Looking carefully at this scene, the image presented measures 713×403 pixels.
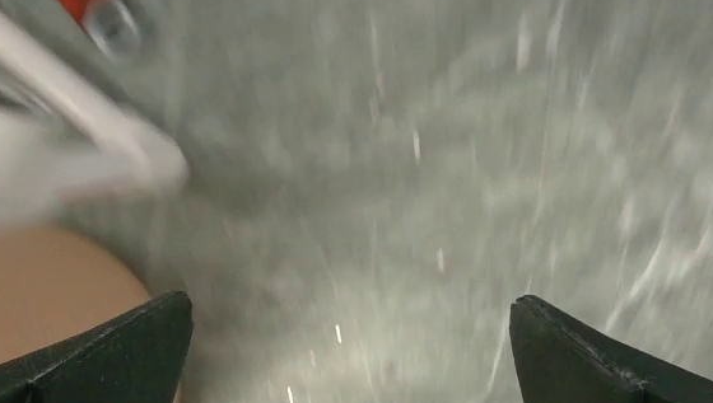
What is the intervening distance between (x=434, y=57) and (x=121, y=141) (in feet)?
0.598

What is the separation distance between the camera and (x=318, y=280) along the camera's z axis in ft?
1.122

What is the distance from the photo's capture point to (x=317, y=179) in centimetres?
33.5

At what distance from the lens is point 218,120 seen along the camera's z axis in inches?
13.64

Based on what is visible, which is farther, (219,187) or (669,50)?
(219,187)

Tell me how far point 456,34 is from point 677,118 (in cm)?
12.3

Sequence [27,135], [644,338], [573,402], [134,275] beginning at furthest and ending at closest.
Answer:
[134,275], [644,338], [27,135], [573,402]

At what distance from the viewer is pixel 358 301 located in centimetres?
33.7

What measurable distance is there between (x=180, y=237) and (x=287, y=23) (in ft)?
0.496

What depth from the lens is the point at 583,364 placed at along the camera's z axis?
9.5 cm

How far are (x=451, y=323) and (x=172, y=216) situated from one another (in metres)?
0.191

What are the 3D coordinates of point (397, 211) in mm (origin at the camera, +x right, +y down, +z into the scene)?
(24, 6, 324)

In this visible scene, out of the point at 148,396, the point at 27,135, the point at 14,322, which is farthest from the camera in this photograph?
the point at 14,322

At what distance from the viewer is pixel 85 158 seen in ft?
0.899

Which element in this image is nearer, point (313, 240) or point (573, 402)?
point (573, 402)

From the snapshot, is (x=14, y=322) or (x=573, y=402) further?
(x=14, y=322)

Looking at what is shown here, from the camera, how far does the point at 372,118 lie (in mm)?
322

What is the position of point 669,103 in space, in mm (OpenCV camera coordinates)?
(161, -50, 282)

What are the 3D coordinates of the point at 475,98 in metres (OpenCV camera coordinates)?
(0.066, -0.056, 0.306)

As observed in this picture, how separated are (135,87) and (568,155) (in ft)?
0.873

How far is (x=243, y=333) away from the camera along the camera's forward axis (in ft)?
1.180

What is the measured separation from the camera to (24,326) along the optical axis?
270 mm

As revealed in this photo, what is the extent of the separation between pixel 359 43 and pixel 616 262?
188 millimetres
